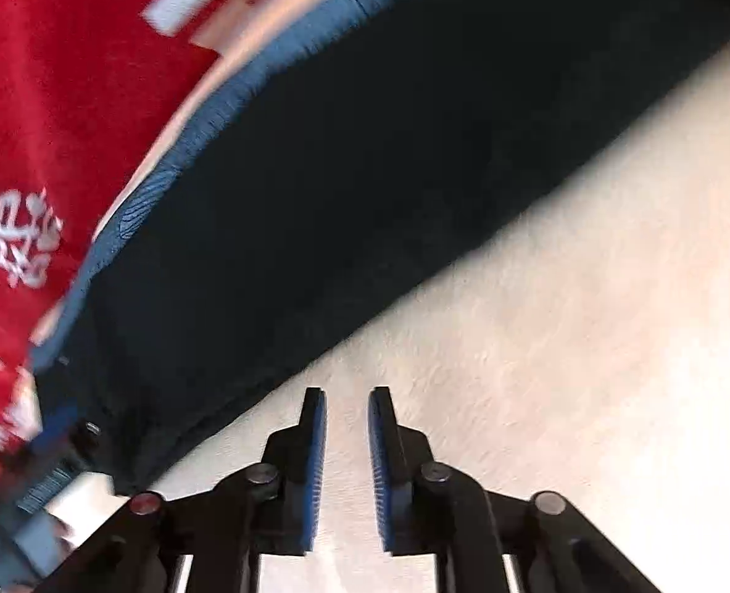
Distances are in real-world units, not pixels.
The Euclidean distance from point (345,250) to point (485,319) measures 6.6 cm.
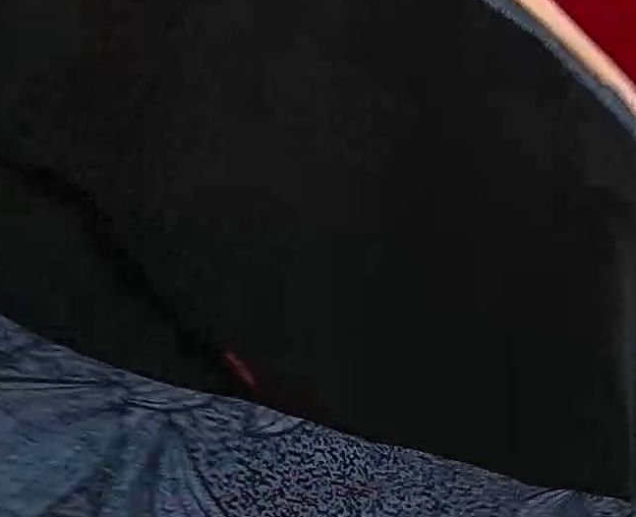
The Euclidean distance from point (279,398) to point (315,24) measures 13.3 cm.
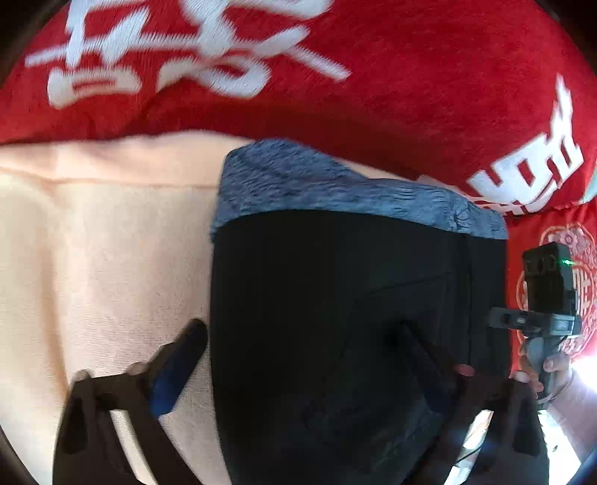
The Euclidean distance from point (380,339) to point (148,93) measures 18.4 cm.
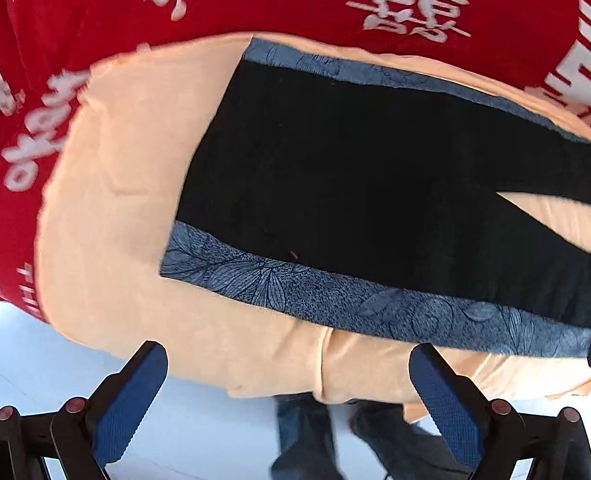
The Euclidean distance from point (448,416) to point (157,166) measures 37.1 cm.
